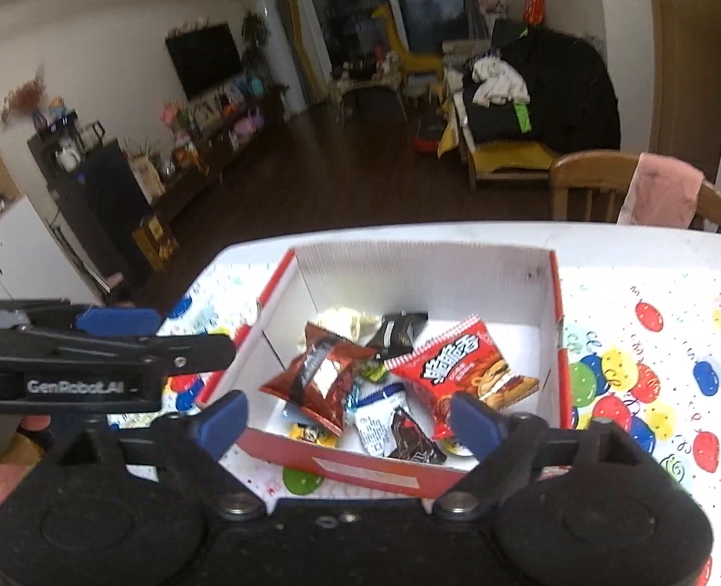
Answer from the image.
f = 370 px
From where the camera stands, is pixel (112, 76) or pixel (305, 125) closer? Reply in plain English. It looks like pixel (112, 76) is nearer.
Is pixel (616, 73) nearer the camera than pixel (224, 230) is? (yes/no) yes
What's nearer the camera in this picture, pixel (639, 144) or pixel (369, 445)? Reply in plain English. Pixel (369, 445).
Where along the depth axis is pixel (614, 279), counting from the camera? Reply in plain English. About 0.40 m.
